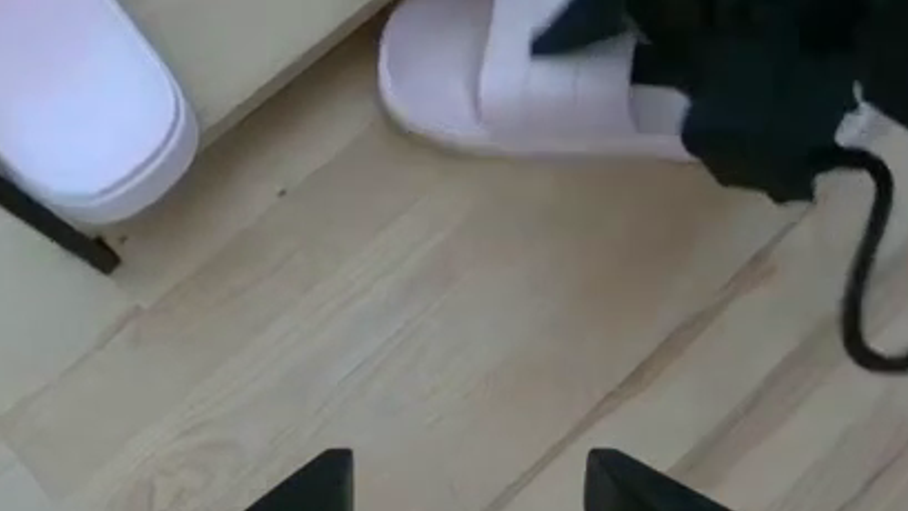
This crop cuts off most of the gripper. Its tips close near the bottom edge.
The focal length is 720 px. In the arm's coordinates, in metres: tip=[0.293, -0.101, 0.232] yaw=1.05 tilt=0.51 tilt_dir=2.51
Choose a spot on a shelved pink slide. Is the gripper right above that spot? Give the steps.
Shelved pink slide: pixel (12, 29)
Where the gripper would land: (406, 481)
Error right in the image ≈ -0.178 m
Error up in the image ≈ 0.199 m
Image right, in the arm's axes = (cos(yaw), sin(yaw)) = (cos(1.05), sin(1.05)) = (0.498, 0.867)
Image up, in the arm's axes = (-sin(yaw), cos(yaw)) = (-0.867, 0.498)
Move = error right × image right + error up × image up = -0.178 × (0.498, 0.867) + 0.199 × (-0.867, 0.498) = (-0.261, -0.055) m
Goal = tip + move = (0.293, -0.101) + (-0.261, -0.055) = (0.032, -0.156) m
Length of the move = √((-0.261)² + (-0.055)²) = 0.267 m
Lined up (within 0.02 m)? 0.267 ≥ 0.02, so no
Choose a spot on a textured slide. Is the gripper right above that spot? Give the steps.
Textured slide: pixel (493, 101)
Where the gripper would land: (406, 481)
Error right in the image ≈ 0.042 m
Error up in the image ≈ 0.184 m
Image right, in the arm's axes = (cos(yaw), sin(yaw)) = (cos(1.05), sin(1.05)) = (0.498, 0.867)
Image up, in the arm's axes = (-sin(yaw), cos(yaw)) = (-0.867, 0.498)
Move = error right × image right + error up × image up = 0.042 × (0.498, 0.867) + 0.184 × (-0.867, 0.498) = (-0.139, 0.128) m
Goal = tip + move = (0.293, -0.101) + (-0.139, 0.128) = (0.154, 0.027) m
Length of the move = √((-0.139)² + 0.128²) = 0.189 m
Lined up (within 0.02 m)? 0.189 ≥ 0.02, so no
